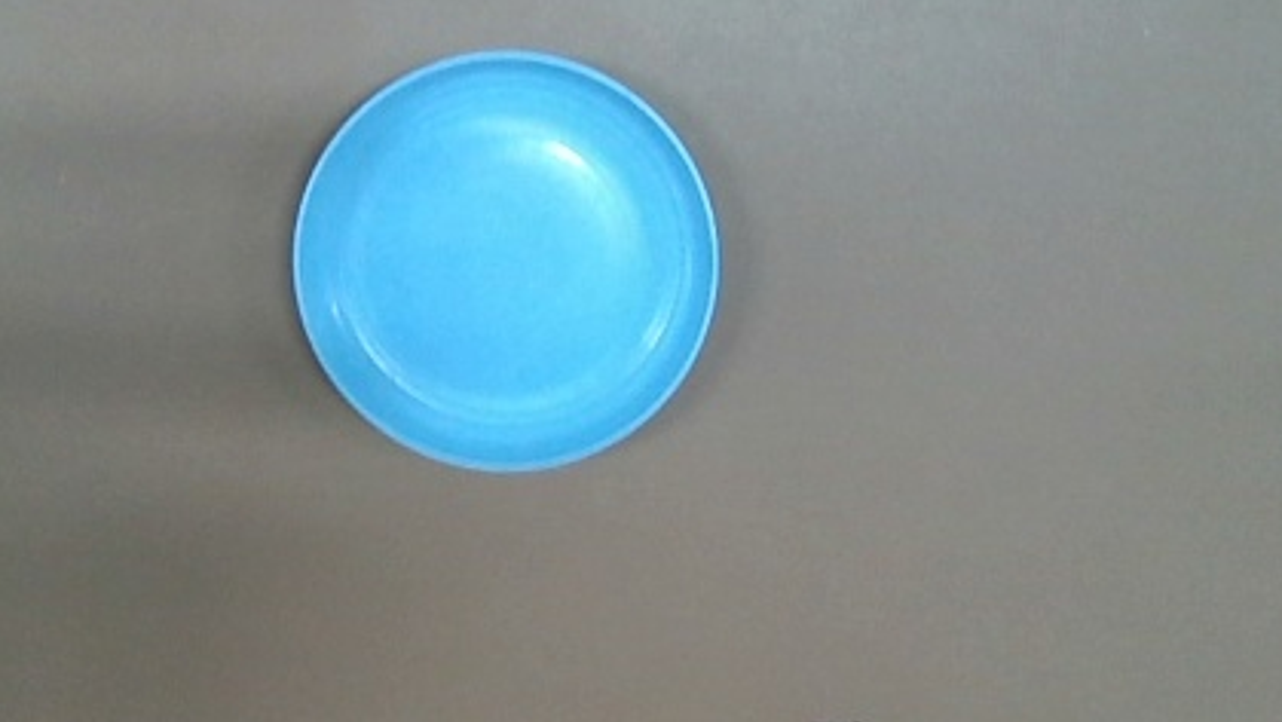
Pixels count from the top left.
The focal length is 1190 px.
1. Can I get the width of the plate (millimeters)? Just the number.
197
2. What's the depth to the plate (millimeters)? Just the number.
562
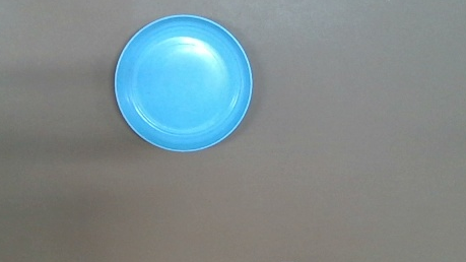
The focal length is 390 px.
3. What's the depth to the plate @ (184,82) (millimeters)? Just the number.
577
